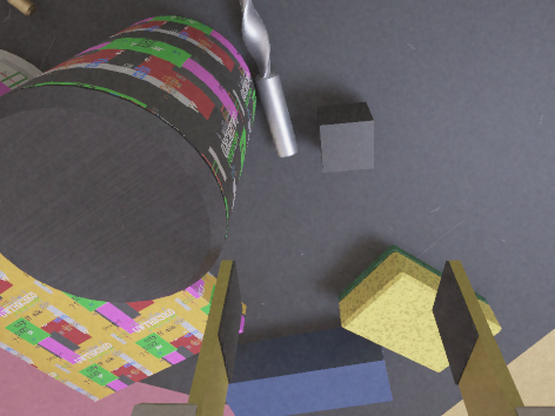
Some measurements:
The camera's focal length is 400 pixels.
In terms of distance to the camera, between the spot at pixel (389,336) and the can near (115,162) the larger belongs to the spot at pixel (389,336).
Measured from the camera, the closer of the sponge near (400,307) and the spot at pixel (294,5) is the spot at pixel (294,5).
The direct distance between the can near (115,162) and the spot at pixel (389,336) works out to 22.0cm.
From the camera's viewpoint, the closer of the spot at pixel (240,363) and the block near (346,136) is the block near (346,136).
